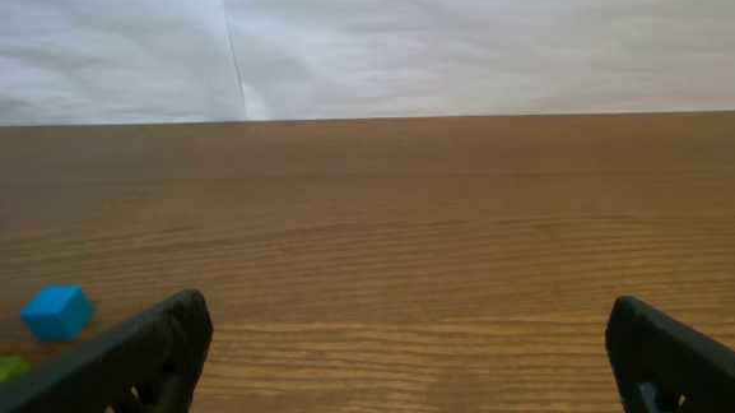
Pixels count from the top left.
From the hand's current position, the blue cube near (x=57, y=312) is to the left.
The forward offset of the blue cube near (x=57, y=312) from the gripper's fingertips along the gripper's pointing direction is 137 mm.
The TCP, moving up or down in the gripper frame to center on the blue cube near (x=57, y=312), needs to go 141 mm down.
